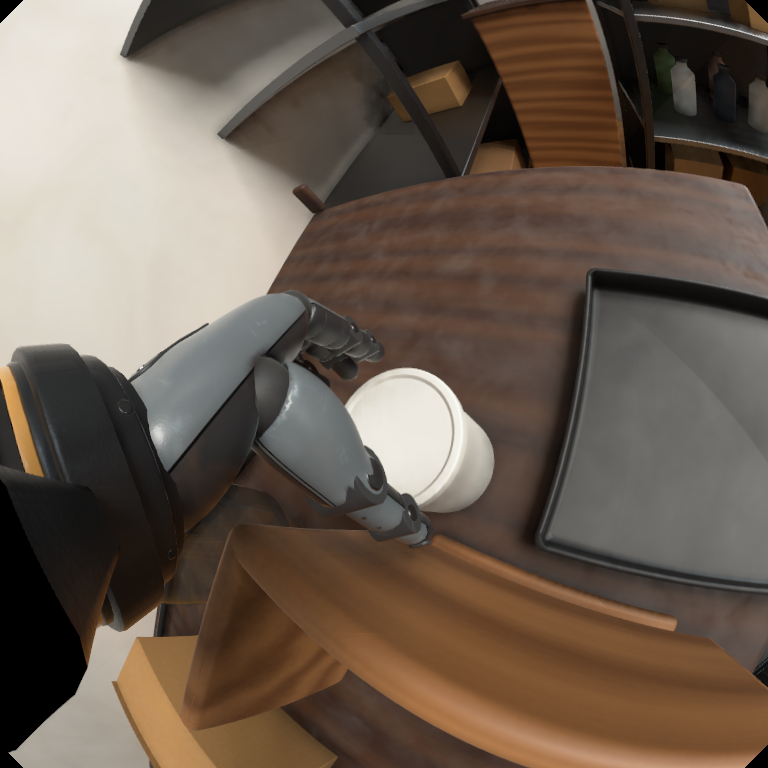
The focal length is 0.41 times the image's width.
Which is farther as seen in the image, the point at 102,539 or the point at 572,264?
the point at 572,264

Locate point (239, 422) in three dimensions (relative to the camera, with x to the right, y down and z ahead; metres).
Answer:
(-0.034, 0.009, 0.068)

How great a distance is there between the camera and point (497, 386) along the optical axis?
27.4 cm

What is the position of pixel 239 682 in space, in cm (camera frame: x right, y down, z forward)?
(-6.7, 13.9, 9.0)

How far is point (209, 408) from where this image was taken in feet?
0.200

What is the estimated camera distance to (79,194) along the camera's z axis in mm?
379

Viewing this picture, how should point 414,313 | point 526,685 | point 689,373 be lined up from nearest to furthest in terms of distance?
point 526,685
point 689,373
point 414,313

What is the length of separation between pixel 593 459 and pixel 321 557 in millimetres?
209

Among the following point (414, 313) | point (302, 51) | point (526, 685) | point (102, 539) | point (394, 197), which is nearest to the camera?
point (102, 539)

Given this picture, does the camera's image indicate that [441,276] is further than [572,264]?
Yes

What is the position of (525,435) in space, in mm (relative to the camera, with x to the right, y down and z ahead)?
(117, 43, 243)

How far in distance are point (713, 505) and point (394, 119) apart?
154.2 centimetres

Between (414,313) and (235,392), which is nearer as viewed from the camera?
(235,392)

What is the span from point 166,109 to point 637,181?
1017 mm

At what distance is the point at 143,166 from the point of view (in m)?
0.481

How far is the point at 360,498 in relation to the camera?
0.328ft

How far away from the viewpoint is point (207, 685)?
0.076m

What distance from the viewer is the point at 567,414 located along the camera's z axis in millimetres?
230

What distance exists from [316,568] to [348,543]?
0.039 meters

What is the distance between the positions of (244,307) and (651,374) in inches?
11.12

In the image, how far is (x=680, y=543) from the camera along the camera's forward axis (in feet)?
0.448

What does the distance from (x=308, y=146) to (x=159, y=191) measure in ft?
1.752

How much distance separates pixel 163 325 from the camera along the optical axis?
638mm
